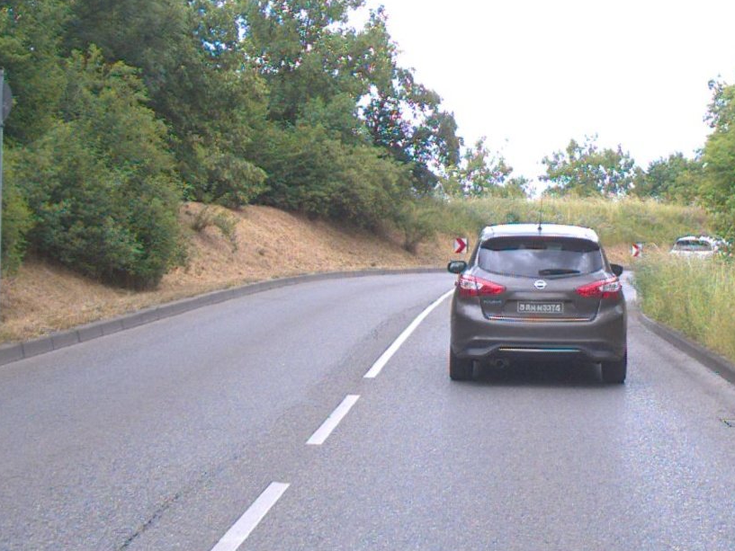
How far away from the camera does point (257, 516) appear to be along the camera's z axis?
7.78 meters

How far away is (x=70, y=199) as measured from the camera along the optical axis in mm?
24687

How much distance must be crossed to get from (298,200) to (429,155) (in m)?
13.9

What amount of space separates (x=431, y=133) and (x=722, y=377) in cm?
4581

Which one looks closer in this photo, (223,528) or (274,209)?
(223,528)

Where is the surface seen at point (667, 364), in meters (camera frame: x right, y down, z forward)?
(3.41, 0.97, 16.34)

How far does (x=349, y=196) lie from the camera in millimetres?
49224

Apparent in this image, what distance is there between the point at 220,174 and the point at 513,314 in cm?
3077

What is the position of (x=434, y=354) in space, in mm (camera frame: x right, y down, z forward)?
(785, 887, 17238)

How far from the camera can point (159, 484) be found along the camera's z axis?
8.77m

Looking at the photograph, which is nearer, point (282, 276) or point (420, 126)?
point (282, 276)

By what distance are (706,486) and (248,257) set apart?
3045 cm

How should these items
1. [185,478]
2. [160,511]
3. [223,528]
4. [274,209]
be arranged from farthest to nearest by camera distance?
[274,209] → [185,478] → [160,511] → [223,528]

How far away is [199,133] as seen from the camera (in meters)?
37.8

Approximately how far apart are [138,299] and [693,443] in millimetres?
14949

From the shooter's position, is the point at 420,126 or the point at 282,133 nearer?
the point at 282,133

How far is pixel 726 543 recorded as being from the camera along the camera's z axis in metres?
7.08

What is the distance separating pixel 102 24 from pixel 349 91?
20.2 metres

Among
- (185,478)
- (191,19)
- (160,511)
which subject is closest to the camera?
(160,511)

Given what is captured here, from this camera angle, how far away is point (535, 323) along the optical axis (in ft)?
44.2

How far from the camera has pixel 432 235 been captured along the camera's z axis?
52.3 m

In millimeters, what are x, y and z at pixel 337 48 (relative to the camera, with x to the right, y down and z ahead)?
(-1051, -7753, 52233)

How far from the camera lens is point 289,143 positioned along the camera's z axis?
47680mm
